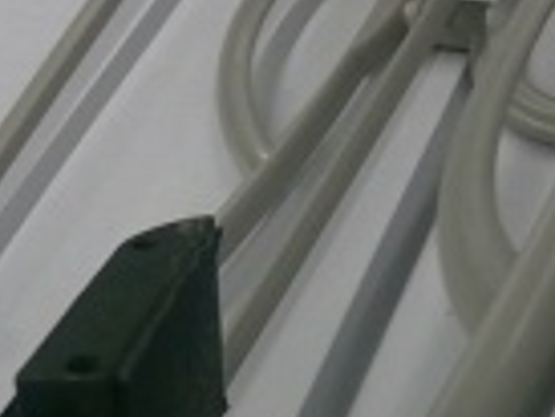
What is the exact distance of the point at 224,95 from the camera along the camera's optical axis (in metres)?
0.24

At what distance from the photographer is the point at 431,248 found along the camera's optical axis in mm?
198

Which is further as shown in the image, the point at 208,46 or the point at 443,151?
the point at 208,46

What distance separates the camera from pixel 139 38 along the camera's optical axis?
0.954 ft

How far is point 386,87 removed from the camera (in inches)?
8.89

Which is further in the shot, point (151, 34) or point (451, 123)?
point (151, 34)

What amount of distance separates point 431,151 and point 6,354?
11.8cm

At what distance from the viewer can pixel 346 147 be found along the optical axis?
222 mm

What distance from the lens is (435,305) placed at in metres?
0.19

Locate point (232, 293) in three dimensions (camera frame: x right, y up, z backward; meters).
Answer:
(-0.010, -0.020, -0.211)

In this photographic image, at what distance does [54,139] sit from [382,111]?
10.7cm

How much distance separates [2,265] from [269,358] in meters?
0.09

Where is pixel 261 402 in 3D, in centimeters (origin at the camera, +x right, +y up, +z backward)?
(-0.3, -4.2, -19.1)

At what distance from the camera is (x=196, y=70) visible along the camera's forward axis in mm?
270

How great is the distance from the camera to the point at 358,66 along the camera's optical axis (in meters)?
0.22

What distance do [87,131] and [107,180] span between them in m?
0.02

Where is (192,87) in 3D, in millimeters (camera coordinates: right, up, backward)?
(-24, 36, -266)

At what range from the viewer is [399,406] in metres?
0.18

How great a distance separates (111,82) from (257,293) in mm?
105

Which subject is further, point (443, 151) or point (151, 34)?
point (151, 34)
